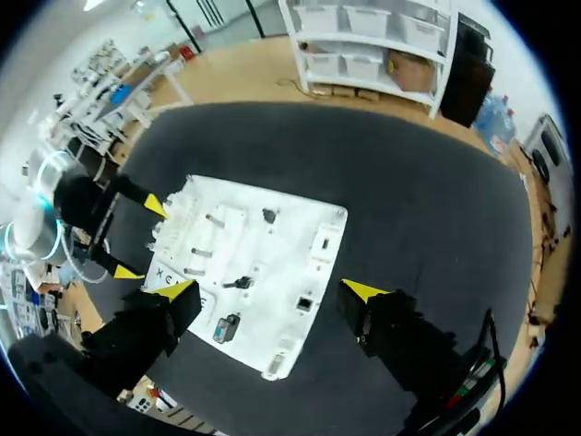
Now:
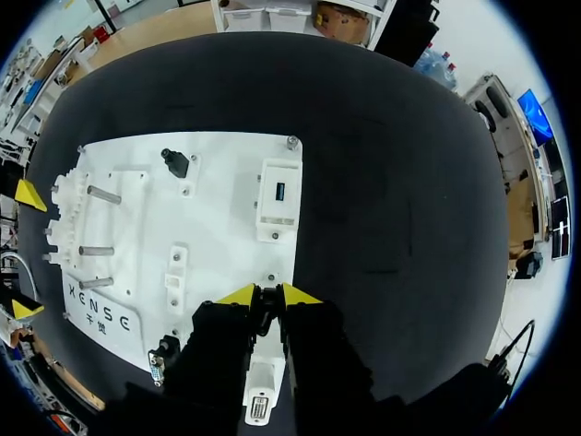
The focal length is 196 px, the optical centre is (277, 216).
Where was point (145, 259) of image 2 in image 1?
[233, 266]
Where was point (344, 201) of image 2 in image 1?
[367, 255]
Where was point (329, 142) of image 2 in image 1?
[366, 213]
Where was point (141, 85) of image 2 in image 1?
[239, 139]
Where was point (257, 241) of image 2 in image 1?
[307, 269]
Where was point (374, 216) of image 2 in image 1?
[386, 268]
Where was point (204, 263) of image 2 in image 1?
[272, 276]
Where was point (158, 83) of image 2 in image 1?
[253, 142]
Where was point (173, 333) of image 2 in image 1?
[237, 314]
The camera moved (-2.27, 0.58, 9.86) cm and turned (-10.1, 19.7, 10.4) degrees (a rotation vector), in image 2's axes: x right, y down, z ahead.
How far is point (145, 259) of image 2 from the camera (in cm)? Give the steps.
Match in image 1: (233, 266)
Lens distortion: too large to triangulate
Depth ≈ 13.8 cm
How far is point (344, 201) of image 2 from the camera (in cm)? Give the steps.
Match in image 1: (367, 255)
Lens distortion: too large to triangulate
Depth ≈ 15.7 cm
